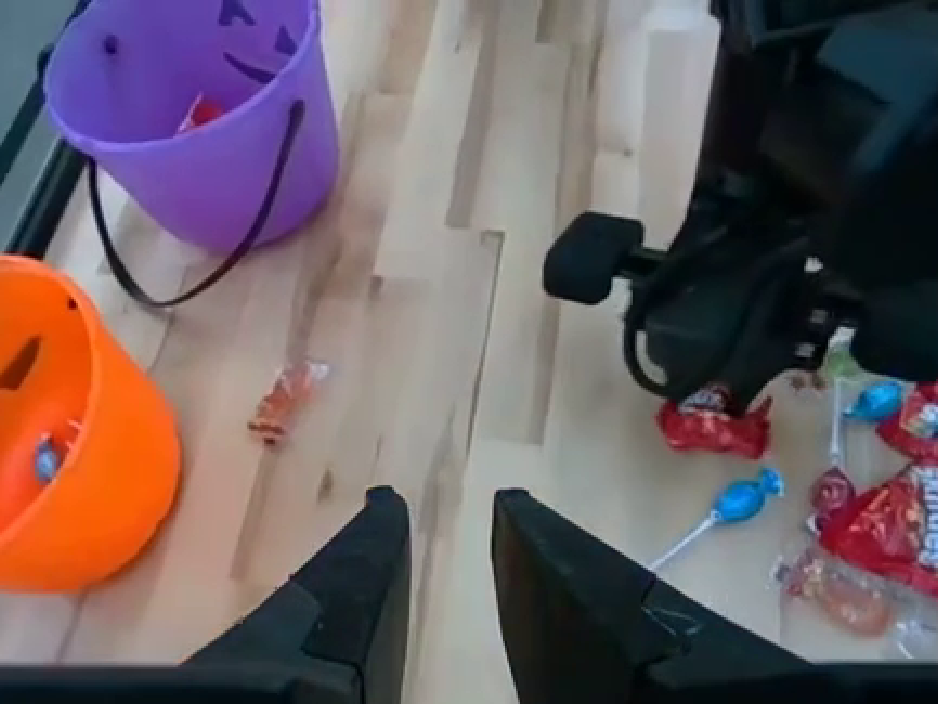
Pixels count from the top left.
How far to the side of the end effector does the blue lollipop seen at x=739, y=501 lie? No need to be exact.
18cm to the right, roughly.

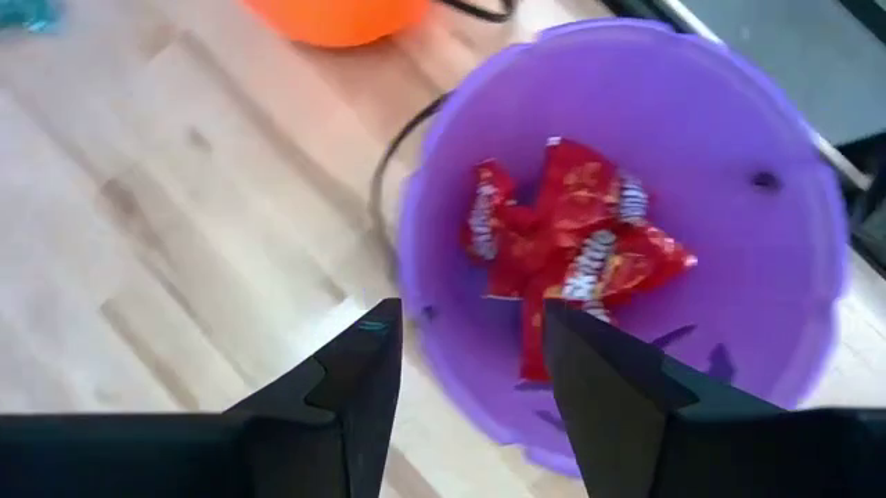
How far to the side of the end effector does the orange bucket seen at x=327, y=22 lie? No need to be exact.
8cm to the left, roughly.

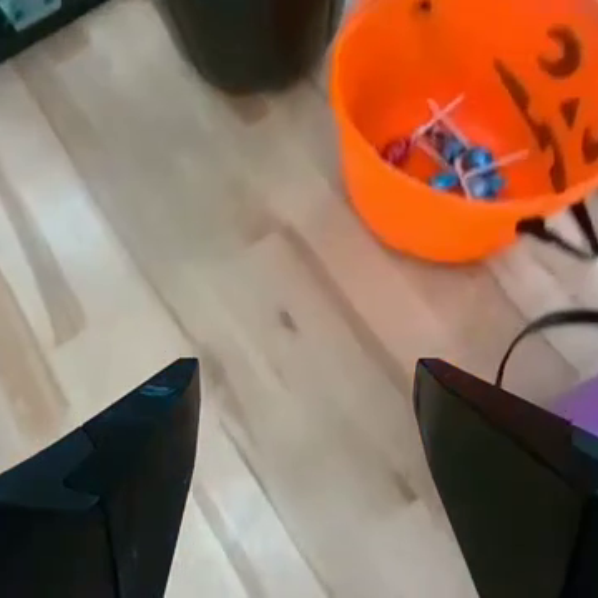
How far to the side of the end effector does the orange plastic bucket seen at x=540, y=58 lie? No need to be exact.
18cm to the right, roughly.

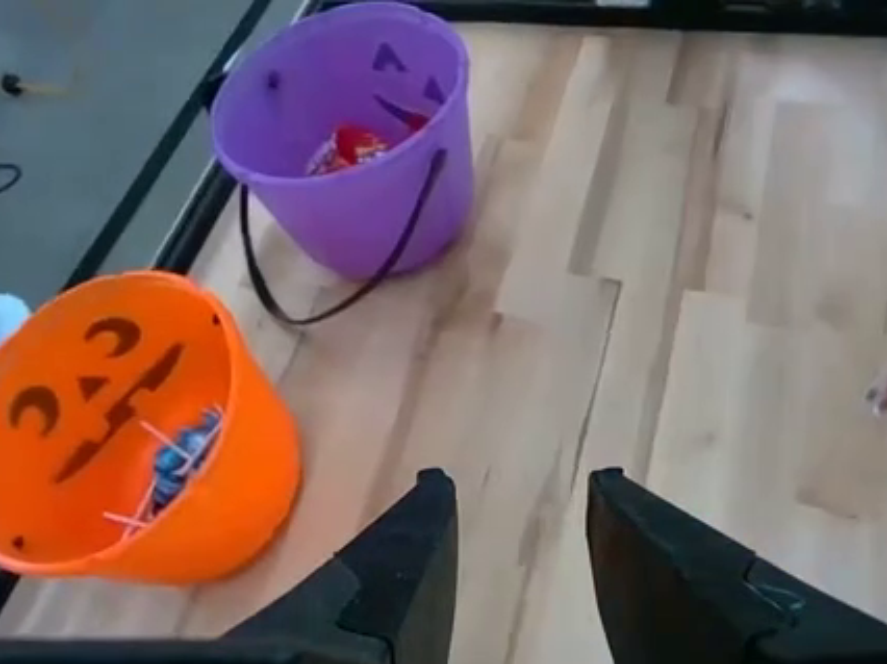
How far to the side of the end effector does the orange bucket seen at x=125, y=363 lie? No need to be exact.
24cm to the left, roughly.

